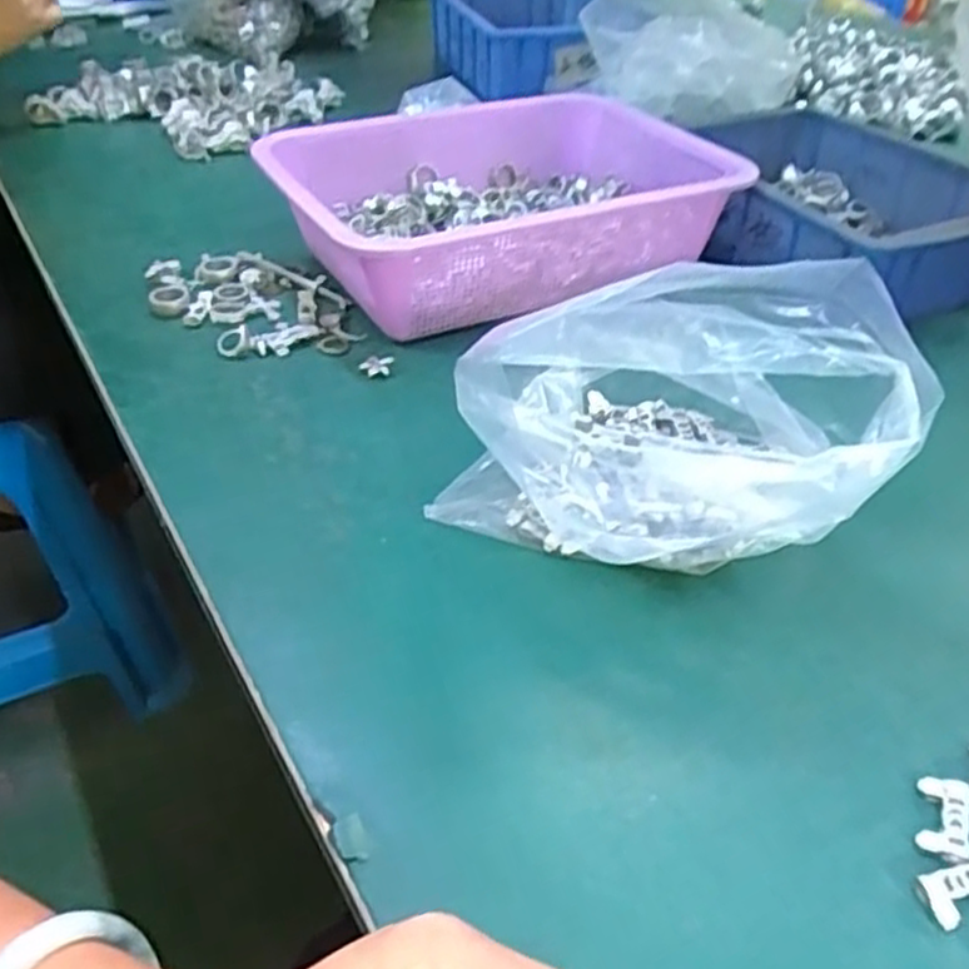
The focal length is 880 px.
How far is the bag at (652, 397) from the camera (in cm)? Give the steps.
Opposite edges: (456, 407), (944, 391)
True size ≈ 22.2 cm
Size in the image = √((944 − 456)² + (407 − 391)²) = 488 px
Distance from the camera = focal length × true size ÷ size in the image = 880 × 22.2 ÷ 488 = 40.0 cm
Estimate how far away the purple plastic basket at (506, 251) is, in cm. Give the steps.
Opposite edges: (304, 242), (758, 175)
True size ≈ 33.0 cm
Size in the image = √((758 − 304)² + (242 − 175)²) = 459 px
Distance from the camera = focal length × true size ÷ size in the image = 880 × 33.0 ÷ 459 = 63.3 cm
